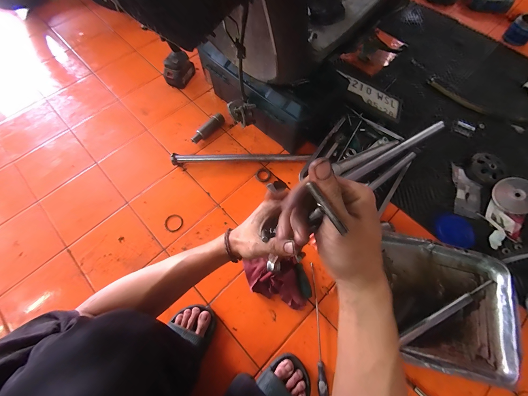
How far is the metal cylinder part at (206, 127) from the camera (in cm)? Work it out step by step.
Opposite edges: (192, 142), (222, 115)
Actual size ≈ 14.4 cm
Size in pixels = √((222 - 192)² + (142 - 115)²) = 40 px
Focal length ≈ 230 px
Depth = focal length · actual size / size in pixels = 230 · 14.4 / 40 = 82.8 cm
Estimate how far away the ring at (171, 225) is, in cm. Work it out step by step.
Opposite edges: (164, 223), (183, 223)
Actual size ≈ 6.0 cm
Size in pixels = 183 - 164 = 19 px
Depth = focal length · actual size / size in pixels = 230 · 6.0 / 19 = 72.6 cm
